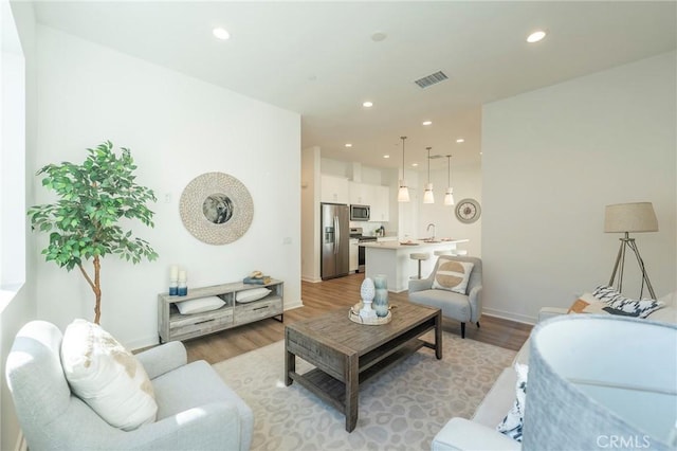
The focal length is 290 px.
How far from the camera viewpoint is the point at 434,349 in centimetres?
280

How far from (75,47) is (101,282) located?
2107mm

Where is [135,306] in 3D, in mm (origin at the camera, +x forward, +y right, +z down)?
(2924, -2020, 807)

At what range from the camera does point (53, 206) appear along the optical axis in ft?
6.94

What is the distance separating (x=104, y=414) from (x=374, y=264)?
4.76 meters

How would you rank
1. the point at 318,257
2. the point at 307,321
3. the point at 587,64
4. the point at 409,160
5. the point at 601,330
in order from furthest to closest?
the point at 409,160 → the point at 318,257 → the point at 587,64 → the point at 307,321 → the point at 601,330

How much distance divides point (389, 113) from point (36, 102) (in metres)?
3.77

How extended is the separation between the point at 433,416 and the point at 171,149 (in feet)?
11.2

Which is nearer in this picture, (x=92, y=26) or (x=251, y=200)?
(x=92, y=26)

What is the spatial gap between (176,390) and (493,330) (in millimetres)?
3278

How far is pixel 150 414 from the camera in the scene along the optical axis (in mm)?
1224

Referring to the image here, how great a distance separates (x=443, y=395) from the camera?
2178 mm

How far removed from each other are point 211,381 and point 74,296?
193 centimetres

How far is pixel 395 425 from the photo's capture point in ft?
6.19

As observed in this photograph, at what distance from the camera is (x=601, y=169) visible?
321 cm

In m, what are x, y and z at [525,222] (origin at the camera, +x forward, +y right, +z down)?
(3.71, 2.36, -0.03)

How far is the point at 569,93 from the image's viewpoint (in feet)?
11.0

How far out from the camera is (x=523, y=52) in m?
2.78

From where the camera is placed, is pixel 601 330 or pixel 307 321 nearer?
pixel 601 330

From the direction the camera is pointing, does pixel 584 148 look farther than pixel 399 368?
Yes

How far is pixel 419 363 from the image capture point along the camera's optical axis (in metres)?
2.64

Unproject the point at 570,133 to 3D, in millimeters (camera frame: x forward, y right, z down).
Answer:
(3369, 2668, -1052)

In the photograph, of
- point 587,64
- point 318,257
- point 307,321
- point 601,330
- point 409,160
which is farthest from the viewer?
point 409,160
